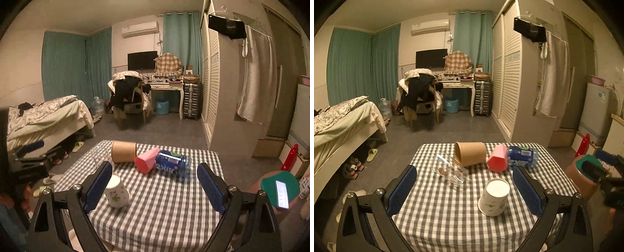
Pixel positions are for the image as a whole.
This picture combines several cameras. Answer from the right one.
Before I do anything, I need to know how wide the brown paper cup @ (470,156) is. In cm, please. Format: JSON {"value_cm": 7.6}
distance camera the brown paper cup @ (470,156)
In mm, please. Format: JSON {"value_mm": 356}
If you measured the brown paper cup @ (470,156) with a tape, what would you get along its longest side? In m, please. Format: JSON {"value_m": 0.113}
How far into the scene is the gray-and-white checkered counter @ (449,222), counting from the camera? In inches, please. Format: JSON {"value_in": 8.4}
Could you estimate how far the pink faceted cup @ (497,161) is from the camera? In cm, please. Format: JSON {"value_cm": 35.1}
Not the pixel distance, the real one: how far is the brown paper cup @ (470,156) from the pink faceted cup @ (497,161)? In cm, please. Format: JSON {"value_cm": 8.5}
